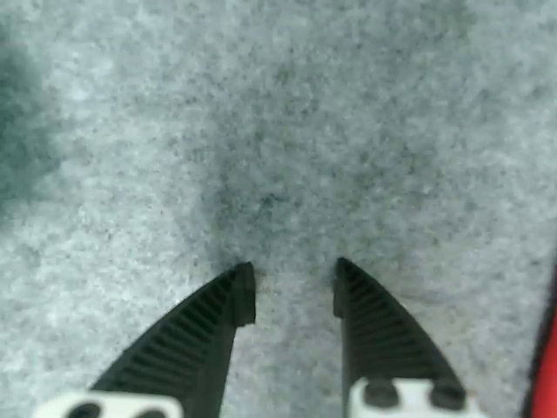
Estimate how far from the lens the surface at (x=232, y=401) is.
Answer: 0.137 metres
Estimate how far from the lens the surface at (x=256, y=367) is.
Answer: 0.133 metres
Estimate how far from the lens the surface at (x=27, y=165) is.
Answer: 0.106 metres
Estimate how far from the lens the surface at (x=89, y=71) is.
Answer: 0.099 metres
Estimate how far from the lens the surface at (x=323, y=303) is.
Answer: 0.126 metres
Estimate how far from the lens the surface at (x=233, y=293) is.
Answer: 0.108 metres
